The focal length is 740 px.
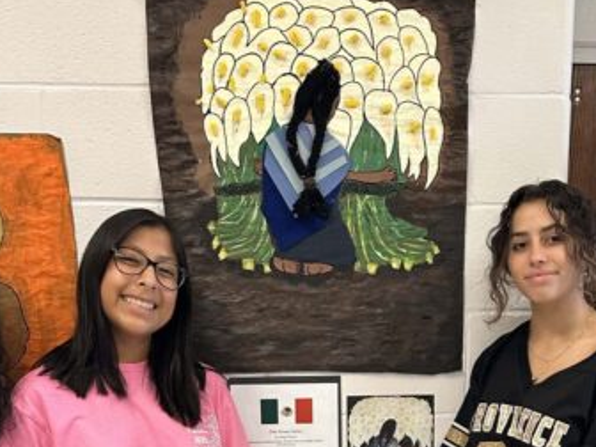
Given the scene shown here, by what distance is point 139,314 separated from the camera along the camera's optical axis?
1.26 m

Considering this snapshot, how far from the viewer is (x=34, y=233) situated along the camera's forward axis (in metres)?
1.45

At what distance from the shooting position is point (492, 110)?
1460 mm

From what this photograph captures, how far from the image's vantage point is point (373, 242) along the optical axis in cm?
146

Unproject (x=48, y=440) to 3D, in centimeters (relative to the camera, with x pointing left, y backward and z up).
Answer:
(41, -126, -36)

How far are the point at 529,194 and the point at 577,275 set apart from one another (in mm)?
167

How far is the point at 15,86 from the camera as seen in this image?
1.43 meters

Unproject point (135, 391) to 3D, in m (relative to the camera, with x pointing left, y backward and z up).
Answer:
(0.28, -1.29, -0.29)

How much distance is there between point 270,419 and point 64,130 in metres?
0.68

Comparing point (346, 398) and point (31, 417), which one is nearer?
point (31, 417)

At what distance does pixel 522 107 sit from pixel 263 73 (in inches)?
20.1

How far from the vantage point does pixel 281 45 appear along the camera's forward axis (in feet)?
4.72

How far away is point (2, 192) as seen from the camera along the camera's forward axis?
1.44 metres

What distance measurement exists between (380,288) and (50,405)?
0.64 meters

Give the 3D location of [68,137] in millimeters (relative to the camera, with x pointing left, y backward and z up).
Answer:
(429, -1443, 160)

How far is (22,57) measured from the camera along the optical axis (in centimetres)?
143

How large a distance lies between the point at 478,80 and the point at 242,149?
480 millimetres

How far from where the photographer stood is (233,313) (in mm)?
1467

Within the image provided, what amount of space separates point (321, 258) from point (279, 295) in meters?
0.11
